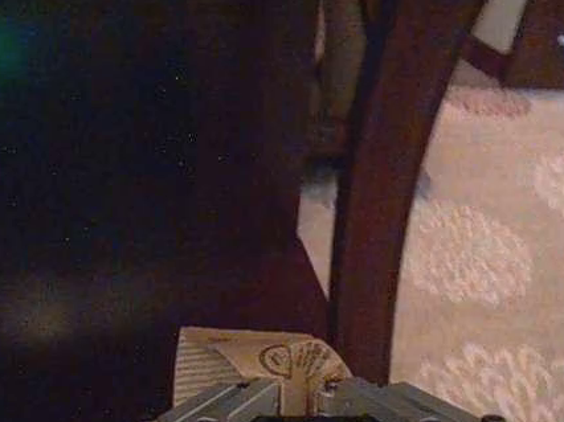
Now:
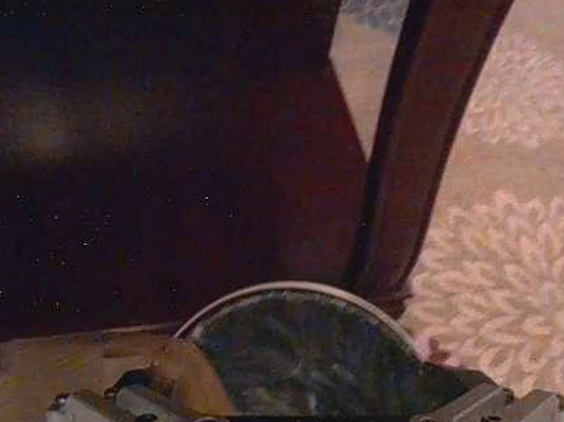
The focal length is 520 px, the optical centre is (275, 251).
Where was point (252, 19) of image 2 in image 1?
[225, 211]
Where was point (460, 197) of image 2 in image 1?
[431, 354]
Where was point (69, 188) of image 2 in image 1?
[58, 368]
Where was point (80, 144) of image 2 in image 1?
[71, 327]
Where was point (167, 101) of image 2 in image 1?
[152, 284]
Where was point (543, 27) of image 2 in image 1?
[487, 199]
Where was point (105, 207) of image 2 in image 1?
[91, 384]
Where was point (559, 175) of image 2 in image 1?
[522, 326]
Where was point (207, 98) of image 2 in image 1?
[188, 279]
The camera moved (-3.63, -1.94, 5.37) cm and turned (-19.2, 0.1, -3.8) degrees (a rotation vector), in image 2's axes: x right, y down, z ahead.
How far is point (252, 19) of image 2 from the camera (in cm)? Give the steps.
In image 1: (225, 211)
Lens distortion: small
With the camera's turn undone = (225, 211) rotated by (19.2, -0.1, 3.8) degrees = (229, 20)
Shift in x = 229 - 252 = -23 px
Pixels from centre = 229 - 275 = -46 px
Depth = (focal length · move right - pixels from centre · move ahead) / shift = (520 · (-3.63) - (-46) · 5.37) / (-23) = (-1887.6 - (-247.02)) / (-23) = -1640.58 / (-23) = 71.3 cm
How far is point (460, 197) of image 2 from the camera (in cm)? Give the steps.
In image 1: (431, 354)
Lens distortion: small
With the camera's turn undone = (431, 354) rotated by (19.2, -0.1, 3.8) degrees = (427, 188)
Shift in x = 427 - 460 = -33 px
Pixels from centre = 427 - 275 = 152 px
Depth = (focal length · move right - pixels from centre · move ahead) / shift = (520 · (-3.63) - 152 · 5.37) / (-33) = (-1887.6 - 816.24) / (-33) = -2703.84 / (-33) = 81.9 cm
